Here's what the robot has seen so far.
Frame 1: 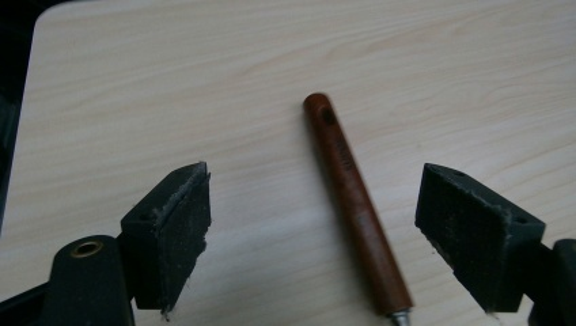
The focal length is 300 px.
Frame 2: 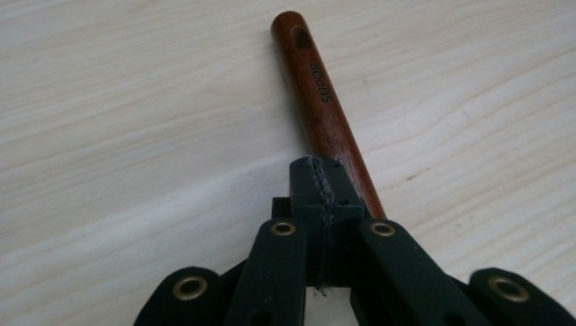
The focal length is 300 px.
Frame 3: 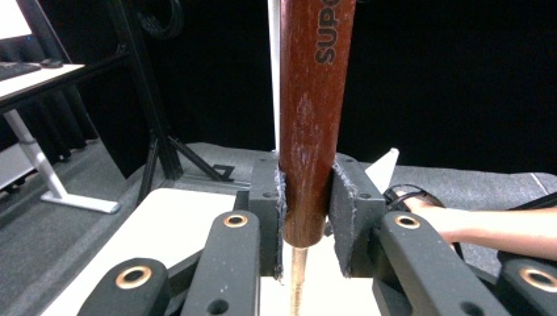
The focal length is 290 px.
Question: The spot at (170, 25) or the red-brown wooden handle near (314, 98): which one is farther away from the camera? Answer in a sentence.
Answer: The spot at (170, 25) is the farther one.

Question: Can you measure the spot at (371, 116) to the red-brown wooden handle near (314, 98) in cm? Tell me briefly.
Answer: Approximately 131.3 centimetres.

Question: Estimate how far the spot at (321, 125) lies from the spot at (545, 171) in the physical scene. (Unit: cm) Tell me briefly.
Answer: Approximately 169.9 centimetres.

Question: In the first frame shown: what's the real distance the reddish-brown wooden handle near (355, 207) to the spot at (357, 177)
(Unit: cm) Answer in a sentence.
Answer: I'd say 1.7 centimetres.

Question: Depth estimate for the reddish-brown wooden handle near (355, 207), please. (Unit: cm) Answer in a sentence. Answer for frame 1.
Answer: It's roughly 14.5 centimetres from the lens.

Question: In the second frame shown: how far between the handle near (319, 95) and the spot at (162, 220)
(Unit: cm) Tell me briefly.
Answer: Best guess: 7.6 centimetres.

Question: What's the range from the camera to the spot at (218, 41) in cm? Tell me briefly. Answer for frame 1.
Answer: Roughly 22.0 centimetres.

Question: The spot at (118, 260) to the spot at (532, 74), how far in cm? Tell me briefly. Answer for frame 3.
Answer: Around 146.3 centimetres.

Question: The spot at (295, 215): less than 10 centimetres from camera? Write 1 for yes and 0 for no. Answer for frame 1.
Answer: 0

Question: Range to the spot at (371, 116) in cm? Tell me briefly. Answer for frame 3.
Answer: About 131.2 centimetres.

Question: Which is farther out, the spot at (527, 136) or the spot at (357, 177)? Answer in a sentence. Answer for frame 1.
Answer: The spot at (527, 136), it's more distant.

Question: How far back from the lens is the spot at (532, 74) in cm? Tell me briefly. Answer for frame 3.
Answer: 107.8 centimetres, roughly.

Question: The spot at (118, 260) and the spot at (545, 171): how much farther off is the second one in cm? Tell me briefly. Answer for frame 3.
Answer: Around 78.9 centimetres deeper.

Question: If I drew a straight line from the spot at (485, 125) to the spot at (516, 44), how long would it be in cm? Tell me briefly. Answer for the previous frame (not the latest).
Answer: About 6.4 centimetres.

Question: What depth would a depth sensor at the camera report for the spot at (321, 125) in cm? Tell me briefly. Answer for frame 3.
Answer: About 8.3 centimetres.

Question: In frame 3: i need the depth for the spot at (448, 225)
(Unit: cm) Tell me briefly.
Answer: Estimated at 42.7 centimetres.

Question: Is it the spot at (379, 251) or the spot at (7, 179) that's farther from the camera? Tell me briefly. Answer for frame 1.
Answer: Probably the spot at (7, 179).

